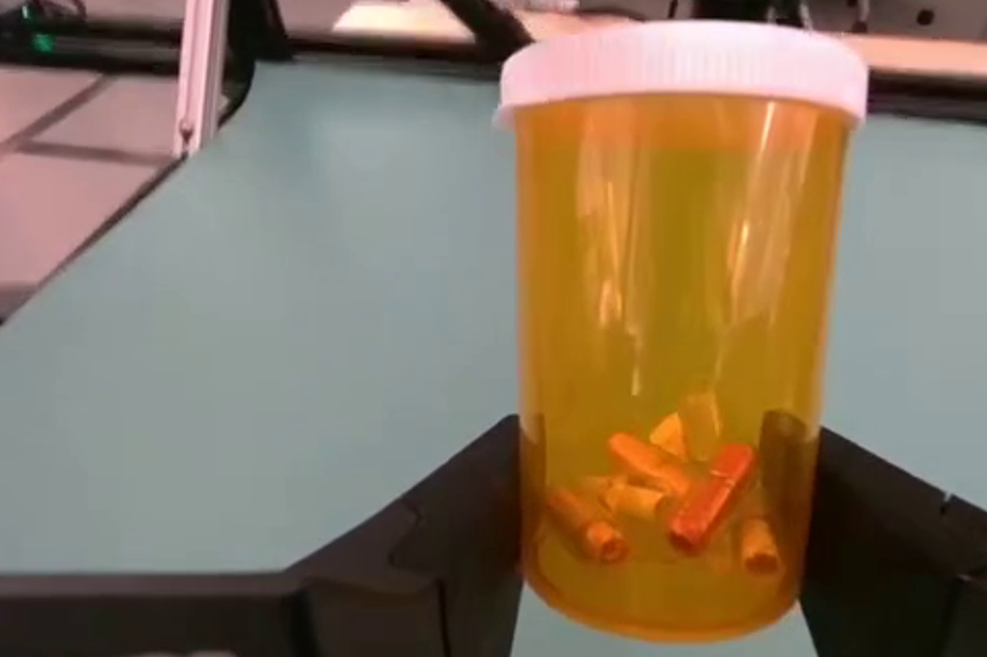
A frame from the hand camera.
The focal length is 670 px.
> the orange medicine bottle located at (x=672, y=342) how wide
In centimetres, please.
3.9 centimetres
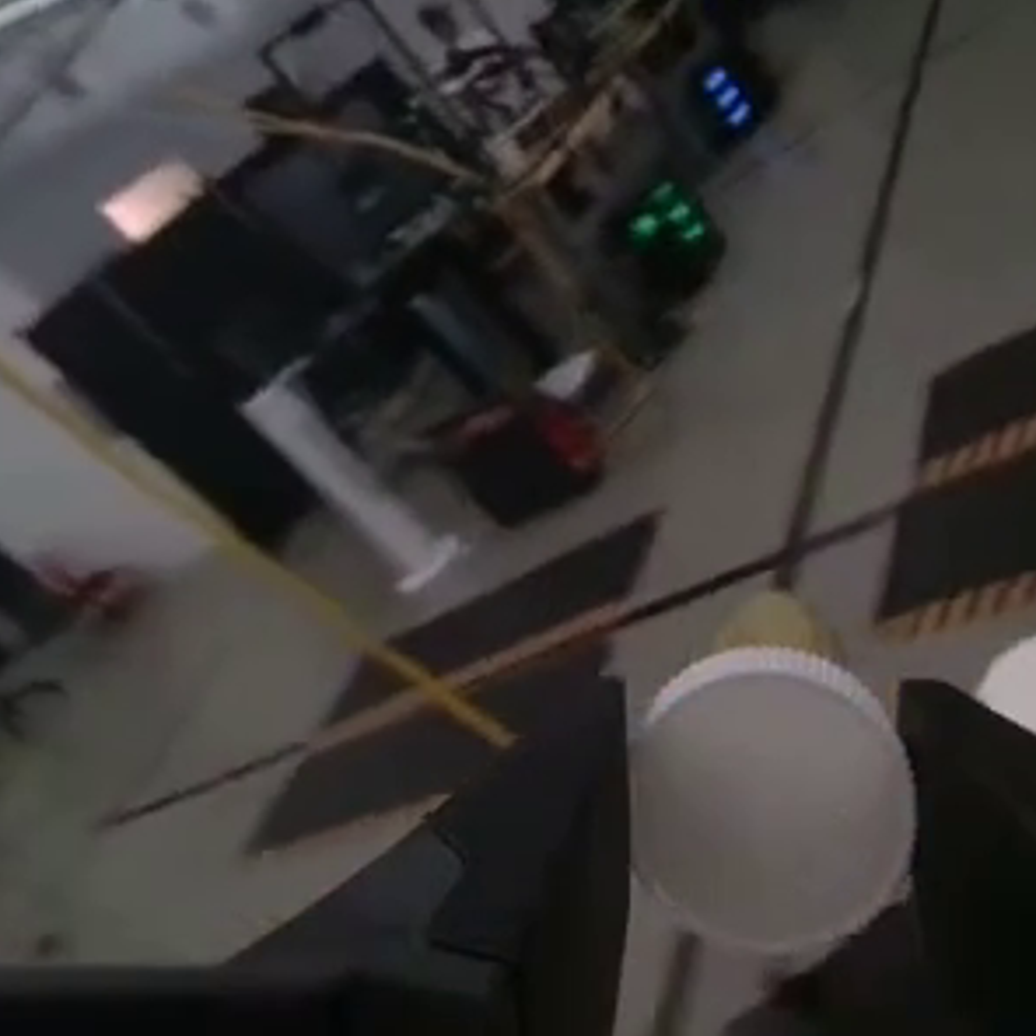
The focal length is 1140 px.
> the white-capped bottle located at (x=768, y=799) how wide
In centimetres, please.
2.7 centimetres
